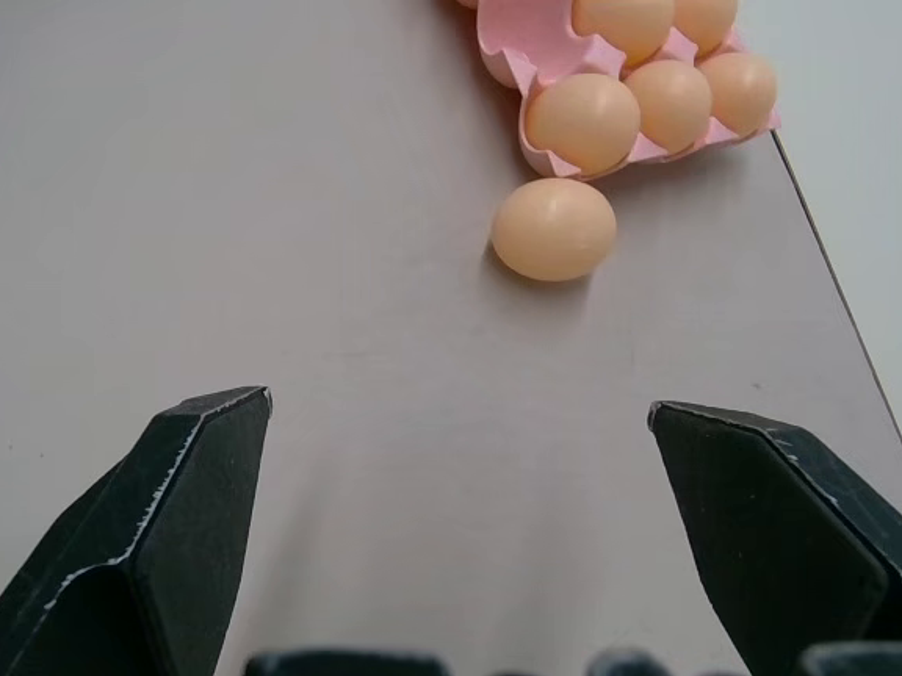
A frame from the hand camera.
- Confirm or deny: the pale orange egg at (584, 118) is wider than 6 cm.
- no
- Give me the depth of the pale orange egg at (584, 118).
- 224 mm
